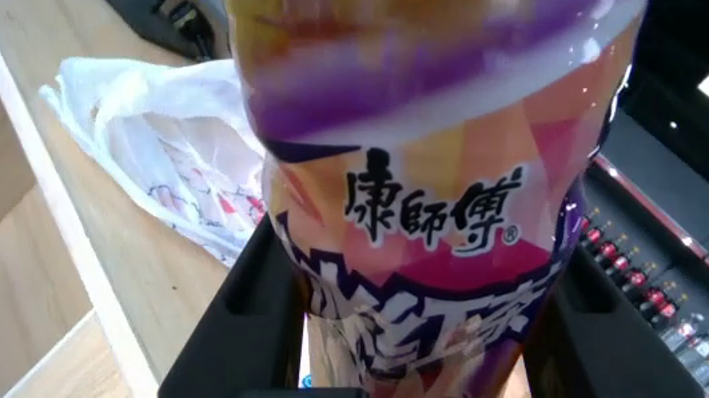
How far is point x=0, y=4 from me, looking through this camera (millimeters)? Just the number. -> 467
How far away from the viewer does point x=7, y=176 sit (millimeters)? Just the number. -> 1055
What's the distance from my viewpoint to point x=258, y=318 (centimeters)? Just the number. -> 8.2
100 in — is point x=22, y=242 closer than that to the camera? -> Yes.
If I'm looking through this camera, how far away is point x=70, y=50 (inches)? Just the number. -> 20.5
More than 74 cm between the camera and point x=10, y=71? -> No.
